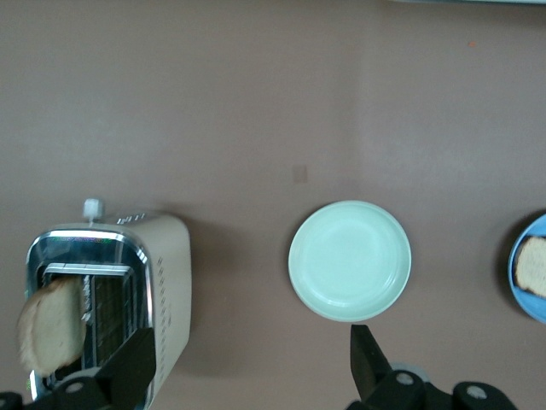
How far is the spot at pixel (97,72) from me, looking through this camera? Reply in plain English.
541mm or so.
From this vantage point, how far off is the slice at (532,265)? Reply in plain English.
The slice at (532,265) sits about 535mm away.
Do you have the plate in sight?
yes
